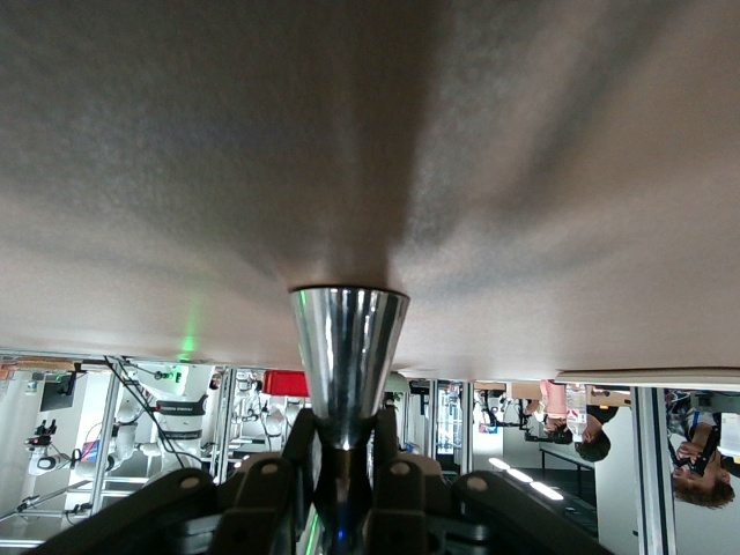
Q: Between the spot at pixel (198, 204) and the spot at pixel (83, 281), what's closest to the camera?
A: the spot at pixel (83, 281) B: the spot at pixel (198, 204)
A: B: the spot at pixel (198, 204)
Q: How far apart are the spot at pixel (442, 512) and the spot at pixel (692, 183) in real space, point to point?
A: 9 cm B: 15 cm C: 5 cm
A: A: 9 cm
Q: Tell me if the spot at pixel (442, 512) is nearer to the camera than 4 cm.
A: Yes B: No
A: B: No
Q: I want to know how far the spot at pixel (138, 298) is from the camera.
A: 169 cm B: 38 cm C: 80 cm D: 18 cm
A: D: 18 cm
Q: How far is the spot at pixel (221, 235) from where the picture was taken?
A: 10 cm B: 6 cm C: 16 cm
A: A: 10 cm
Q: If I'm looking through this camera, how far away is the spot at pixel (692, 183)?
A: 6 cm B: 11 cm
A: A: 6 cm
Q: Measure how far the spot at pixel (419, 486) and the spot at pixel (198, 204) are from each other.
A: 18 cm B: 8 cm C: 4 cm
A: B: 8 cm
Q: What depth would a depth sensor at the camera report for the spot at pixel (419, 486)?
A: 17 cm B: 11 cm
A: B: 11 cm
